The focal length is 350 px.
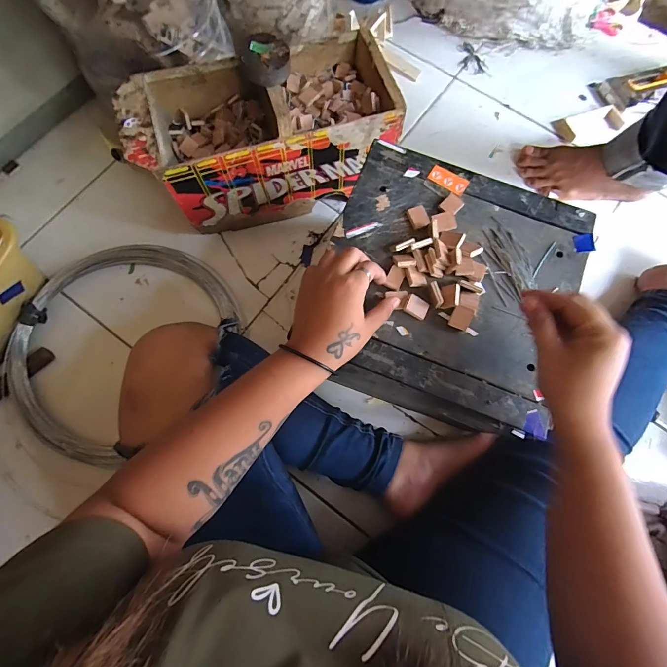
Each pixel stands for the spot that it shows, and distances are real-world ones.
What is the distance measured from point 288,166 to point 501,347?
1.255ft

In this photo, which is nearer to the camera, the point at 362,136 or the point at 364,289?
the point at 364,289

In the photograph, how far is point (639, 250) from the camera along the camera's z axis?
629 mm

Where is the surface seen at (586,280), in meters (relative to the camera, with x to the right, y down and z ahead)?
(0.451, -0.095, 0.627)

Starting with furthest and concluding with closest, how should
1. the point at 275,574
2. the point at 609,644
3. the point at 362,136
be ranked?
the point at 362,136 → the point at 609,644 → the point at 275,574

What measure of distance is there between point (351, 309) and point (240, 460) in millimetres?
160

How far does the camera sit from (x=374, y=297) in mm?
383

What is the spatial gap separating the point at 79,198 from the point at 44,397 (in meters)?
0.357

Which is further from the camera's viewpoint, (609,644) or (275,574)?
(609,644)

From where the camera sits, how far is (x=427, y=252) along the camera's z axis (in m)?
0.380

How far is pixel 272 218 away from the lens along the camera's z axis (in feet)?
2.023

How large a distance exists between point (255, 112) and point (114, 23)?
19.2 centimetres

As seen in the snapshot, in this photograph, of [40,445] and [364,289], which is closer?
[364,289]

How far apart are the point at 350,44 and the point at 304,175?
0.681 feet

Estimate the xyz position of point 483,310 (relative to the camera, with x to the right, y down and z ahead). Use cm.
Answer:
(16.3, -2.5, 38.2)

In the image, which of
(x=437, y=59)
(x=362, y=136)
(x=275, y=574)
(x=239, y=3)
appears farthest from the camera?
(x=437, y=59)

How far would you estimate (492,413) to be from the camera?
35.5 centimetres

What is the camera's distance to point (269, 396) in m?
0.300

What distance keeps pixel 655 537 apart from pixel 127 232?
1.032 m

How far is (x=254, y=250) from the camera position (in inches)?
24.39

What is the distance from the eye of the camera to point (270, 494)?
1.354 ft

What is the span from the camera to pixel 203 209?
21.42 inches

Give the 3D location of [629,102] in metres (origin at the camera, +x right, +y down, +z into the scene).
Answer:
(0.585, -0.456, 0.694)
